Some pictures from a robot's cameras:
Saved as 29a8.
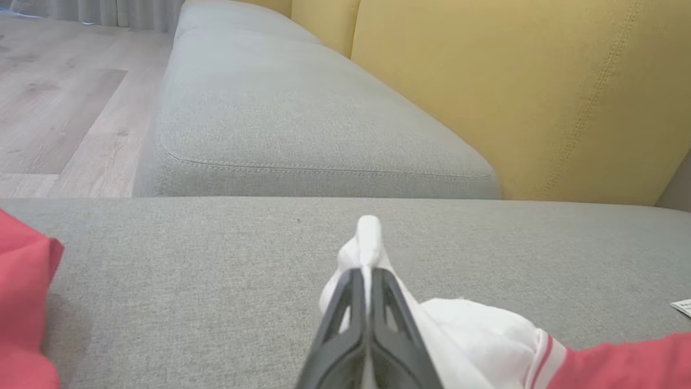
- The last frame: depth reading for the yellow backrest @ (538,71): 68 cm
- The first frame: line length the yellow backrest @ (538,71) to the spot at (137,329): 69 cm
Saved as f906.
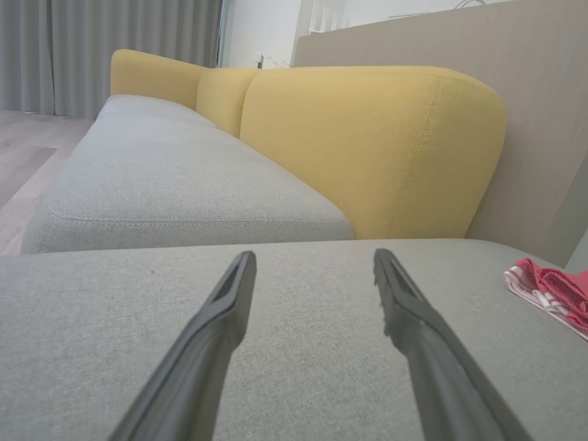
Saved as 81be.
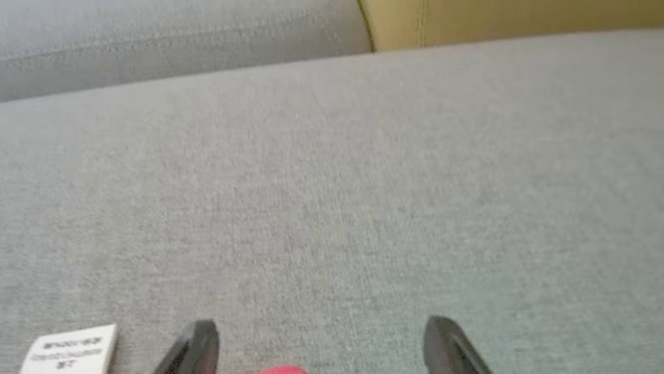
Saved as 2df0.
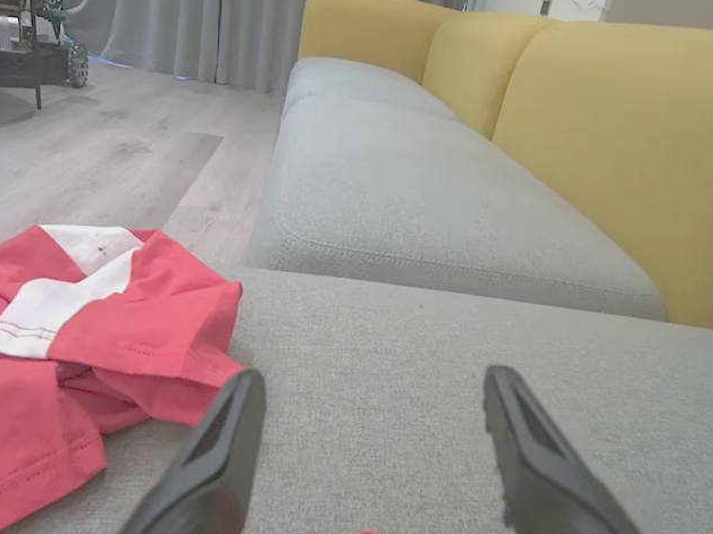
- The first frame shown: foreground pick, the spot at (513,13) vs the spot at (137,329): The spot at (137,329)
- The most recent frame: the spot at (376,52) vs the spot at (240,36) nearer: The spot at (376,52)
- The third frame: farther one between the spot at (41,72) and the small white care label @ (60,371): The spot at (41,72)
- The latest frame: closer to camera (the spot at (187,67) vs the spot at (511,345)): The spot at (511,345)
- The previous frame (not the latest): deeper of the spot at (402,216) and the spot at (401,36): The spot at (401,36)
